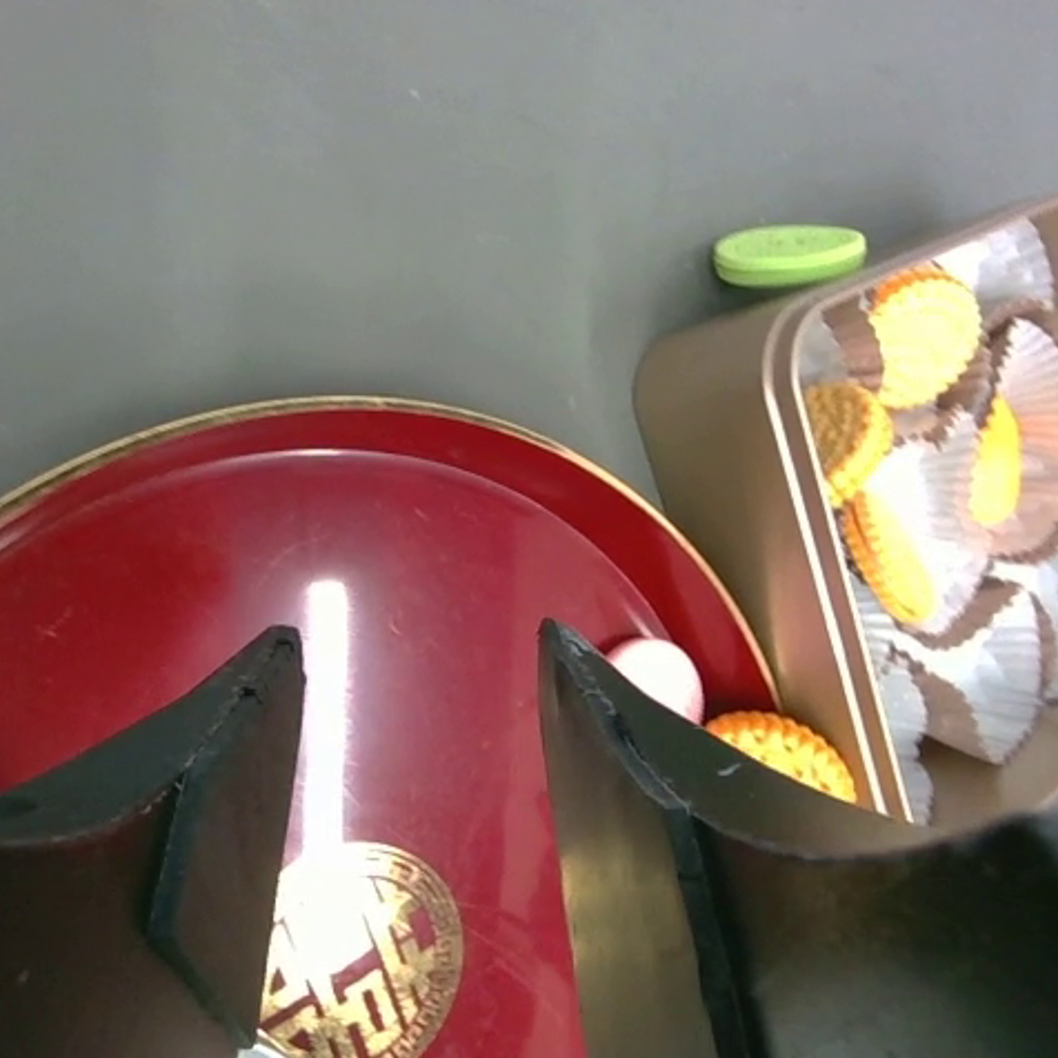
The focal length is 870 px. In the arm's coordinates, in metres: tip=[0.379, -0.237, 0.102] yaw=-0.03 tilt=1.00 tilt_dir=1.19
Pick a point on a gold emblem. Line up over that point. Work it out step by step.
Gold emblem: at (367, 939)
Going straight down, the gripper lands at: (269, 621)
Offset right in the picture: about 0.029 m
Offset up in the picture: about -0.087 m
Picture right, in the arm's axes = (cos(yaw), sin(yaw)) = (cos(-0.03), sin(-0.03)) = (1.000, -0.030)
Picture up, in the arm's axes = (-sin(yaw), cos(yaw)) = (0.030, 1.000)
Move = offset right * picture right + offset up * picture up = 0.029 * (1.000, -0.030) + (-0.087) * (0.030, 1.000) = (0.026, -0.088) m
New position = tip + move = (0.379, -0.237) + (0.026, -0.088) = (0.405, -0.325) m
Distance to move = sqrt(0.026^2 + (-0.088)^2) = 0.092 m
Lined up before the move (within 0.02 m)? 0.092 >= 0.02, so no
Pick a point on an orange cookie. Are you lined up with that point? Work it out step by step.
Orange cookie: at (787, 745)
Going straight down, the gripper lands at: (269, 621)
Offset right in the picture: about 0.146 m
Offset up in the picture: about -0.039 m
Picture right, in the arm's axes = (cos(yaw), sin(yaw)) = (cos(-0.03), sin(-0.03)) = (1.000, -0.030)
Picture up, in the arm's axes = (-sin(yaw), cos(yaw)) = (0.030, 1.000)
Move = offset right * picture right + offset up * picture up = 0.146 * (1.000, -0.030) + (-0.039) * (0.030, 1.000) = (0.145, -0.043) m
New position = tip + move = (0.379, -0.237) + (0.145, -0.043) = (0.524, -0.280) m
Distance to move = sqrt(0.145^2 + (-0.043)^2) = 0.151 m
Lined up (within 0.02 m)? 0.151 >= 0.02, so no
